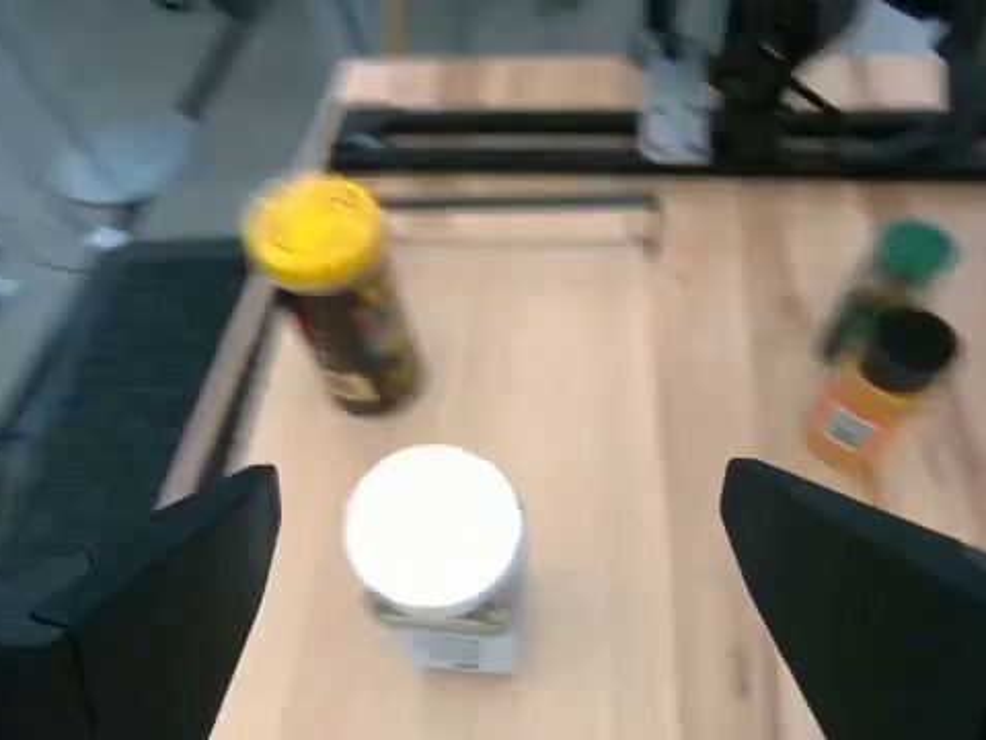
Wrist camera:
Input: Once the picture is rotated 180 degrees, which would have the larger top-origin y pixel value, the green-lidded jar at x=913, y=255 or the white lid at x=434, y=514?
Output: the green-lidded jar
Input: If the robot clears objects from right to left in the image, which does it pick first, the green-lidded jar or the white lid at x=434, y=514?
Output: the green-lidded jar
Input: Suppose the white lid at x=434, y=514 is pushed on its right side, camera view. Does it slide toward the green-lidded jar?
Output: no
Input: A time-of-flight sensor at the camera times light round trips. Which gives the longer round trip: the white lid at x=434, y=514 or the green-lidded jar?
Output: the green-lidded jar
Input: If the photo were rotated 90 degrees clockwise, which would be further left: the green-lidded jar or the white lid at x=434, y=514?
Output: the white lid
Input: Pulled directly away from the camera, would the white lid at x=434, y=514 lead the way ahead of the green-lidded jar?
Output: no
